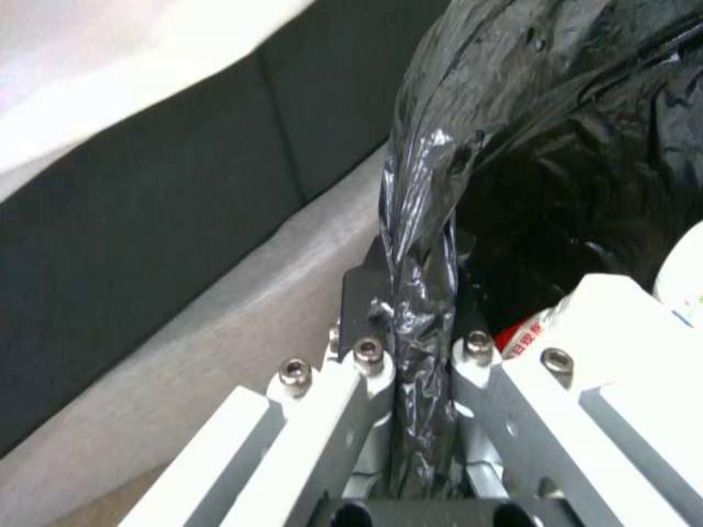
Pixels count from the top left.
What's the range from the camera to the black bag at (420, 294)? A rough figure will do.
around 104 millimetres
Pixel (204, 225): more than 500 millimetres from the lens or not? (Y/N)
N
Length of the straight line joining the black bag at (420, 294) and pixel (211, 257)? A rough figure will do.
around 166 millimetres
